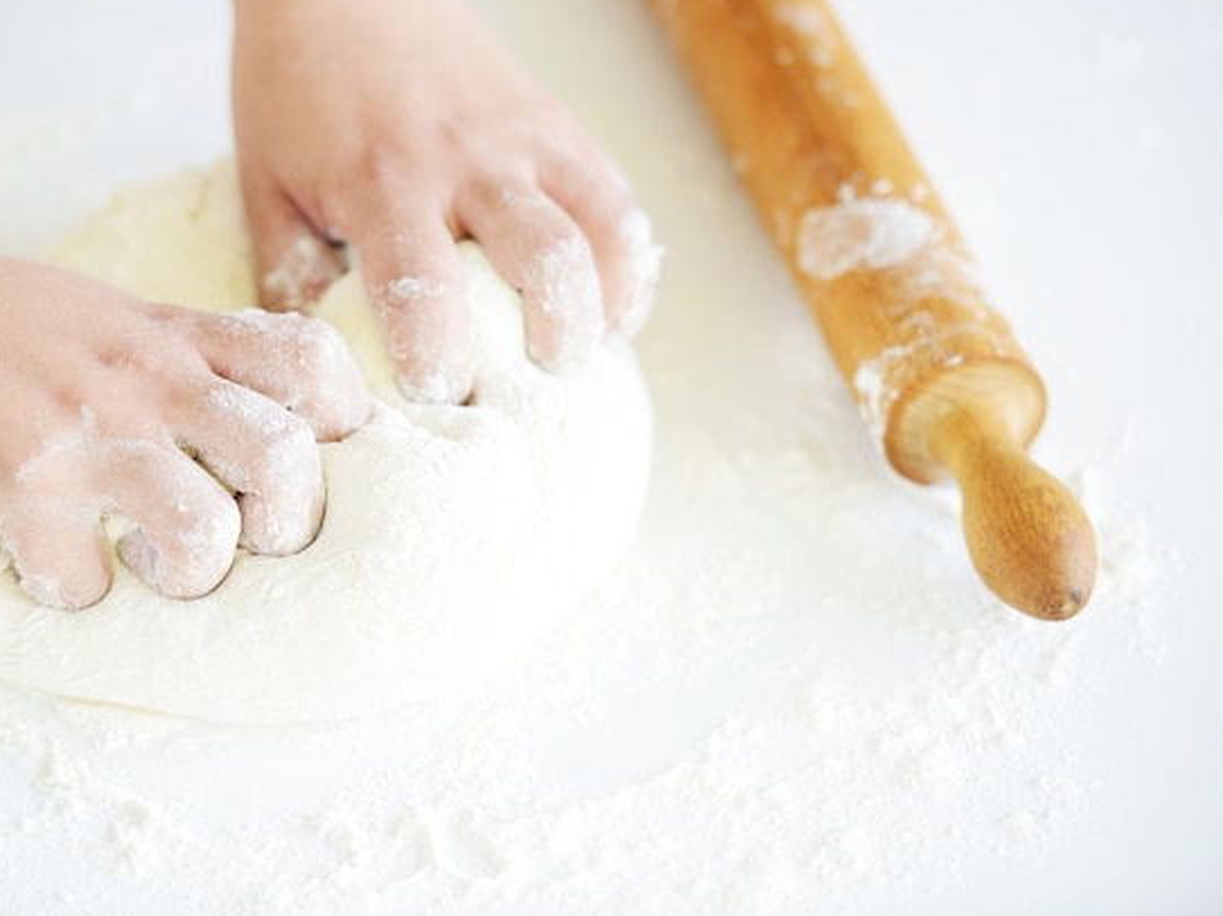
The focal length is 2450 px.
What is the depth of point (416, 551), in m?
0.78
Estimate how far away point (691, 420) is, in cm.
89.6
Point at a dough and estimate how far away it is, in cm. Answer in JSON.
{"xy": [375, 560], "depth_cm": 77.4}
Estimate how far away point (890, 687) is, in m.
0.82
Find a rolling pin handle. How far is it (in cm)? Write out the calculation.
Pixel: (1018, 520)
Opposite edges: (953, 414), (1075, 612)
Span in pixels = sqrt((1075 - 953)**2 + (612 - 414)**2) = 233 px
True span ~ 7.6 cm
Depth = focal length * true span / span in pixels = 2450 * 7.6 / 233 = 79.9 cm
